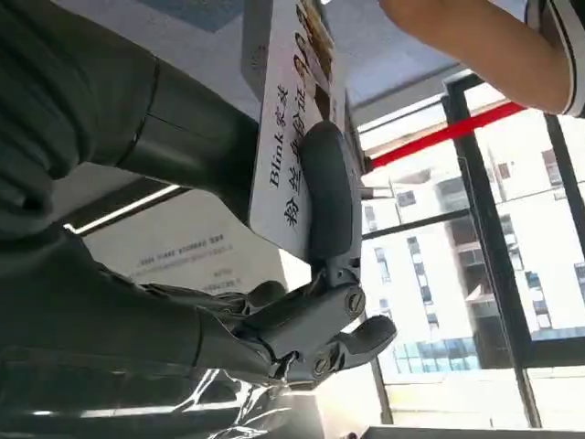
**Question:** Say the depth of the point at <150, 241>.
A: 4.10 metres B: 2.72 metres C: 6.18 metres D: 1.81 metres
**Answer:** A: 4.10 metres

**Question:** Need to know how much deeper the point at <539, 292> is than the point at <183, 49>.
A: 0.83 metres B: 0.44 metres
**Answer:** A: 0.83 metres

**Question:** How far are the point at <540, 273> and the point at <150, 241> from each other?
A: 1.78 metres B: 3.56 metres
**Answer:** B: 3.56 metres

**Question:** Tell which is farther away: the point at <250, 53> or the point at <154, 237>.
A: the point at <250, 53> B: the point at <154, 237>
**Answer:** B: the point at <154, 237>

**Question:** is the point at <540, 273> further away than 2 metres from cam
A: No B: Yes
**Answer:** B: Yes

